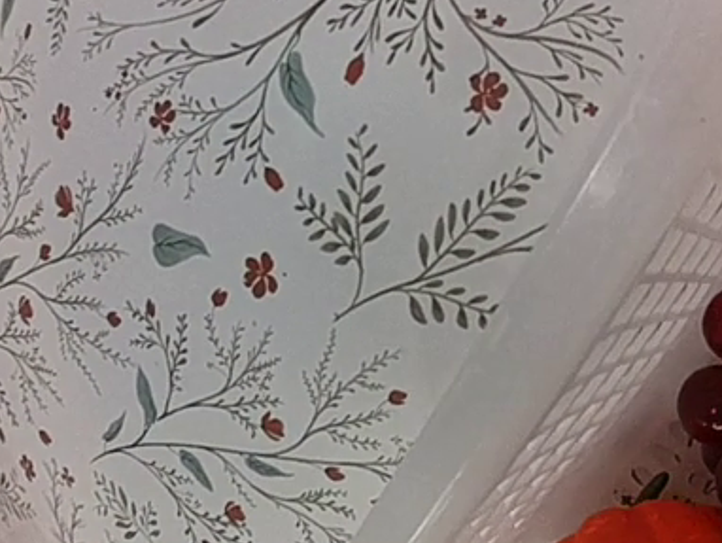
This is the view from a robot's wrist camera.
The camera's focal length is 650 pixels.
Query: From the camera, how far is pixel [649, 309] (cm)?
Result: The camera is 17.7 cm from pixel [649, 309].
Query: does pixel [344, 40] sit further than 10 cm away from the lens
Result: Yes
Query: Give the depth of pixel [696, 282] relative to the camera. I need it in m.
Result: That's 0.169 m.
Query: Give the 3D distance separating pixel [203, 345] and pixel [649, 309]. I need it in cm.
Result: It comes to 17.3 cm.
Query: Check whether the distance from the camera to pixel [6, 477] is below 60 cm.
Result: Yes
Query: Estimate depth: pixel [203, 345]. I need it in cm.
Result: It's 26.1 cm away.
